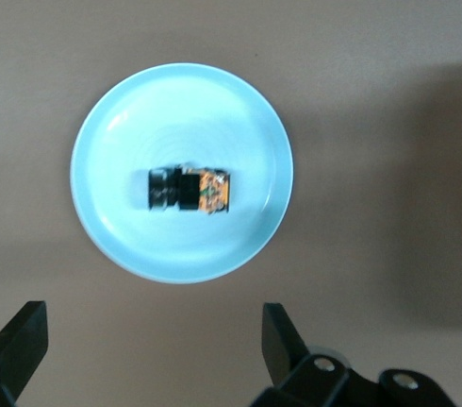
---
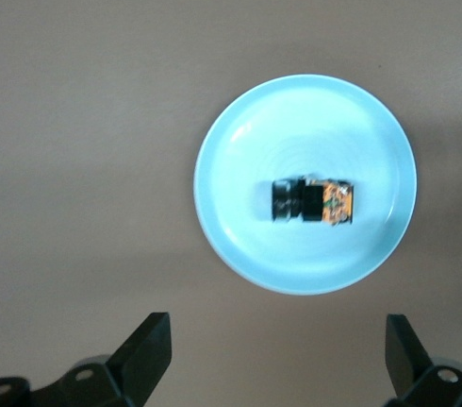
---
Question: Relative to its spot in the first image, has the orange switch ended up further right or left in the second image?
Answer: right

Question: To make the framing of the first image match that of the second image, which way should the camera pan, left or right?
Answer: left

